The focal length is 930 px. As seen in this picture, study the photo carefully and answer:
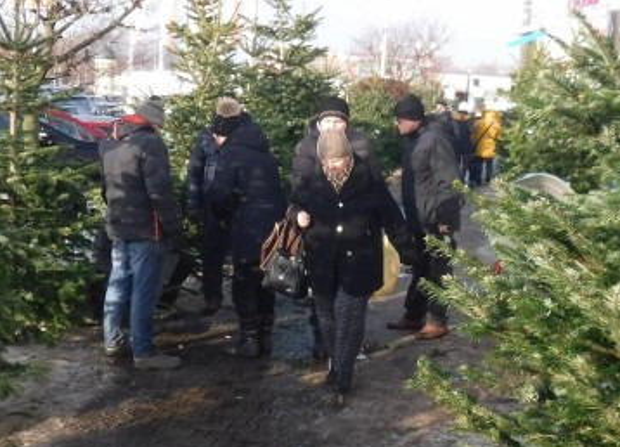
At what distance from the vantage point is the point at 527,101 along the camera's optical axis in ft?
11.5

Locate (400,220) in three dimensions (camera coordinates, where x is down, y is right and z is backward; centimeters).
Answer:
(-2, 62, -630)

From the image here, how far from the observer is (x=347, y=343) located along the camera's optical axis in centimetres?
616

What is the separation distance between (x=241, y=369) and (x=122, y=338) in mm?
893

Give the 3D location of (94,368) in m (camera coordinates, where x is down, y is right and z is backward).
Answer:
(1.03, -1.53, -6.69)

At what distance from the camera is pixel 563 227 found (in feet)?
9.06

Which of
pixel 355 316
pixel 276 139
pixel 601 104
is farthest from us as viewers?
pixel 276 139

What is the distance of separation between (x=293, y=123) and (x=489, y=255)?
2.98 metres

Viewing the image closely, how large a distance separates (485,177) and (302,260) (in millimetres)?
15988

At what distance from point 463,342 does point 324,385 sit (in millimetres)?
1635

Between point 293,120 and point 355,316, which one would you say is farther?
point 293,120

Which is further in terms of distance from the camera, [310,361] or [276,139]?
[276,139]

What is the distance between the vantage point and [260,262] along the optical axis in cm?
687

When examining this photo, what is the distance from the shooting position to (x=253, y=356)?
23.4 feet

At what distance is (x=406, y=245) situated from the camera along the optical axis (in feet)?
21.1

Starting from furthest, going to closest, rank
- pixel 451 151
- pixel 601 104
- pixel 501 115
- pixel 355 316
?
pixel 501 115
pixel 451 151
pixel 355 316
pixel 601 104

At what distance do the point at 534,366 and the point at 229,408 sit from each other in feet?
11.0

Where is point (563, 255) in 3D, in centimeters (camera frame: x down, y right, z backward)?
(10, 77, -281)

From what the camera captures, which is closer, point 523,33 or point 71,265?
point 71,265

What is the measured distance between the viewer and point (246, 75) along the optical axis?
434 inches

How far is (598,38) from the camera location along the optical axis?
300 centimetres

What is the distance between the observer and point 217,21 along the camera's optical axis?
994 centimetres

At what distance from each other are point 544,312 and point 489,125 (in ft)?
51.7
